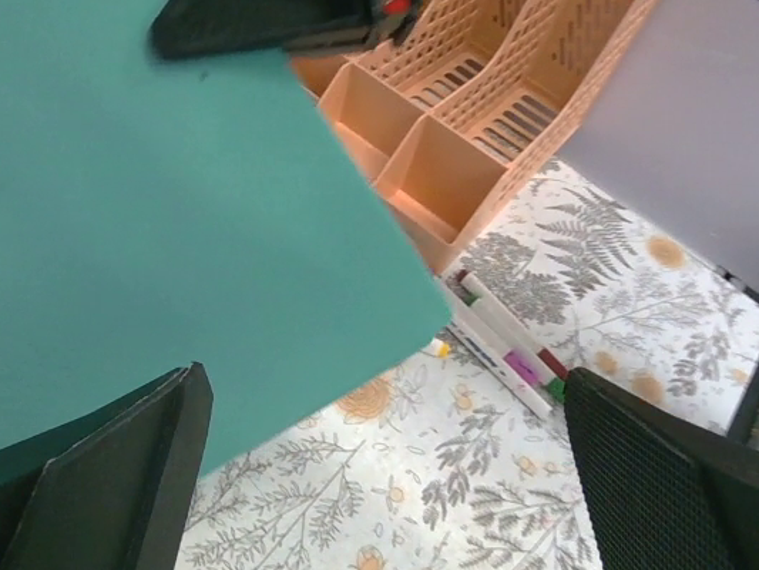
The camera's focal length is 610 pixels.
Q1. Quick one: fingertip distance to the thin teal folder near (84, 215) (inches)? Answer in JSON.
A1. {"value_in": 6.1}

